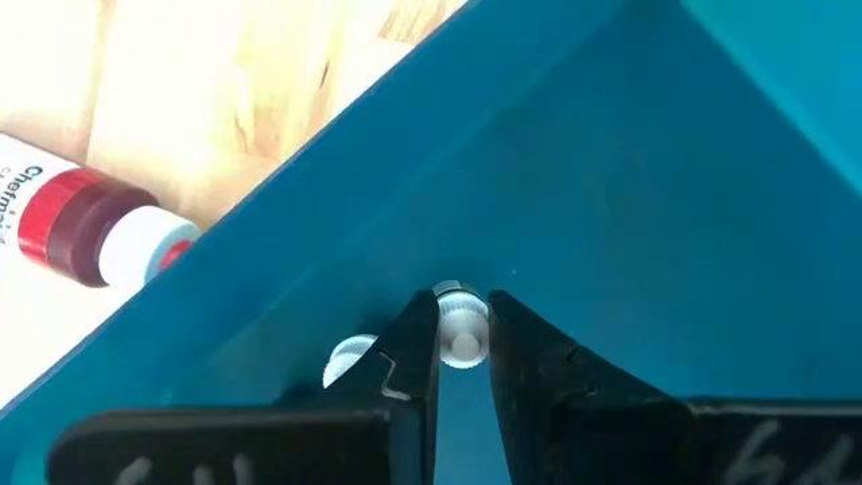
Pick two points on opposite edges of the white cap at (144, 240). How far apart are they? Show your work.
True span: about 2.7 cm
Edge pixels: (104, 277), (174, 214)
Span in the image = sqrt((174 - 104)^2 + (277 - 214)^2) = 94 px
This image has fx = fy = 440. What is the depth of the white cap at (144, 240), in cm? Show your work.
Distance = focal length * true span / span in the image = 440 * 2.7 / 94 = 12.6 cm
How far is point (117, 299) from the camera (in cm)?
15.7
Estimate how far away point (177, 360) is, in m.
0.141
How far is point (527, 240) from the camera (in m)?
0.146
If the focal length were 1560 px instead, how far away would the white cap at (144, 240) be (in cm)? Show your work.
Distance = focal length * true span / span in the image = 1560 * 2.7 / 94 = 44.8 cm
